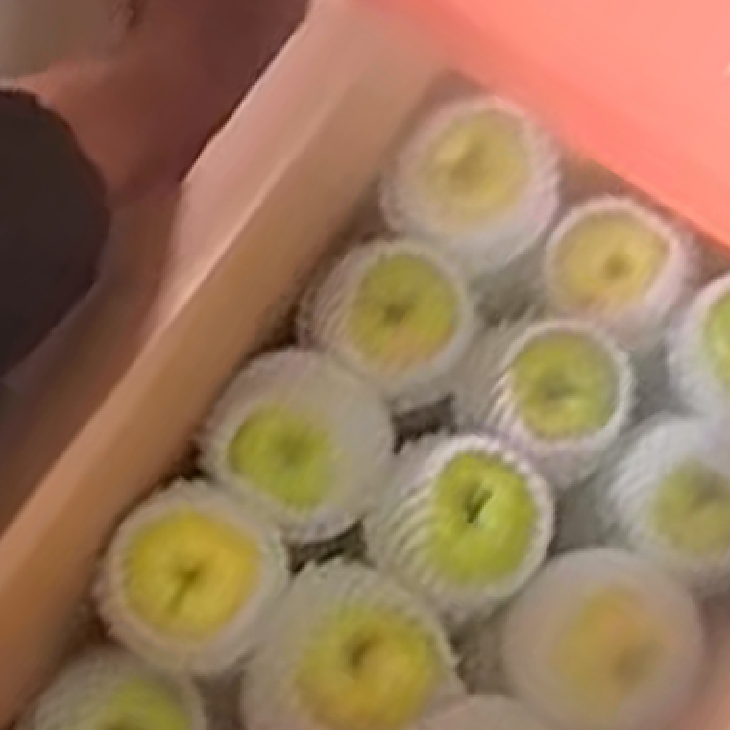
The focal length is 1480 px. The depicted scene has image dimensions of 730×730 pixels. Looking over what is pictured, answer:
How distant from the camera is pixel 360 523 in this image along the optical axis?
0.662 meters

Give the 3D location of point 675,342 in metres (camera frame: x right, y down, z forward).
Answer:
(0.141, -0.010, 0.674)

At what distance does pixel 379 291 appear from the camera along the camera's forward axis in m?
0.668

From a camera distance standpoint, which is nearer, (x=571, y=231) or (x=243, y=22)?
(x=571, y=231)

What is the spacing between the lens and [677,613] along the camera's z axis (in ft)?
1.996

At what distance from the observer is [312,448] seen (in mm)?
638

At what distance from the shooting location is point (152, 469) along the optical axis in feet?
2.077

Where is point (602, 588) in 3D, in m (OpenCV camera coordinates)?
(0.099, 0.094, 0.613)

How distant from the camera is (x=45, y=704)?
660 millimetres

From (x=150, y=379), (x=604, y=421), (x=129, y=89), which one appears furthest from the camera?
(x=129, y=89)

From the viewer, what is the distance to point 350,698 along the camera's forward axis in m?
0.611

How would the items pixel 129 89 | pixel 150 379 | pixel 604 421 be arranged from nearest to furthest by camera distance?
pixel 150 379 < pixel 604 421 < pixel 129 89

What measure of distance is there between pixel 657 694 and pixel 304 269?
244 millimetres

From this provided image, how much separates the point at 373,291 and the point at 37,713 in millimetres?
244

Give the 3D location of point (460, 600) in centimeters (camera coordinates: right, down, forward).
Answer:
(4.1, 10.1, 63.0)

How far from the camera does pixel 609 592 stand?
0.611 meters

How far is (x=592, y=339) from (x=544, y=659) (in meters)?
0.144

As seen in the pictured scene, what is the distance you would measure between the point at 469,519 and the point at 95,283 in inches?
8.24

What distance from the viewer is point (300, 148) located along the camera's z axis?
0.600 meters

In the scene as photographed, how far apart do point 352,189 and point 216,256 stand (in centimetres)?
10.1

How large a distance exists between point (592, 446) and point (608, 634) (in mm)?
91

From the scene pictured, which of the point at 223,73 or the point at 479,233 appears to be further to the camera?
the point at 223,73

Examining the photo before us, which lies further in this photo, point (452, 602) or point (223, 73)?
point (223, 73)
